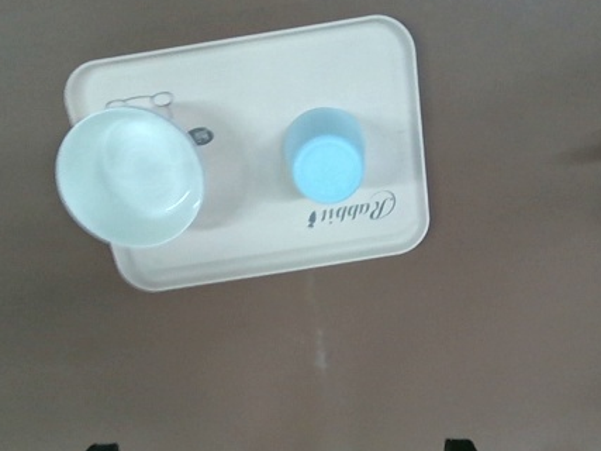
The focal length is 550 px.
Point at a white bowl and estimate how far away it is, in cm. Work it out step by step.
Location: (131, 176)
Edges: (57, 176), (203, 176)
Span in pixels = 203 − 57 = 146 px
Physical span ≈ 12.0 cm
Depth = focal length × physical span / span in pixels = 550 × 12.0 / 146 = 45.2 cm
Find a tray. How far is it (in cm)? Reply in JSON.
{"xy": [386, 112], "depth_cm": 49.5}
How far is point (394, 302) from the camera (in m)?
0.569
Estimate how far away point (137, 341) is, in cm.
57.3
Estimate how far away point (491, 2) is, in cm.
46.6
